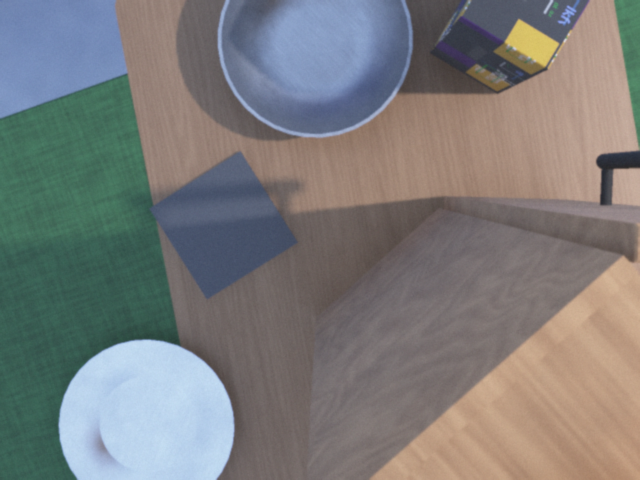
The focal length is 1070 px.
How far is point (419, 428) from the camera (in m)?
0.389
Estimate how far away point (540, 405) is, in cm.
38.2
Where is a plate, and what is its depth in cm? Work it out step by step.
Location: (146, 416)
Opposite edges: (60, 410), (231, 410)
Size in pixels = 231 − 60 = 171 px
Actual size ≈ 15.8 cm
Depth = focal length × actual size / size in pixels = 1070 × 15.8 / 171 = 98.9 cm
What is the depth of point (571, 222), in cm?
47.7
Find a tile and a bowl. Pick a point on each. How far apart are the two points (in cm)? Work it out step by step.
Tile: at (223, 225), depth ≈ 98.4 cm
Bowl: at (315, 60), depth ≈ 97.5 cm
Gap in the image plane ≈ 17.3 cm
Depth gap = 98.4 − 97.5 = 0.9 cm
Total distance = √(gap in the image plane² + depth gap²) = √(17.3² + 0.9²) = 17.3 cm
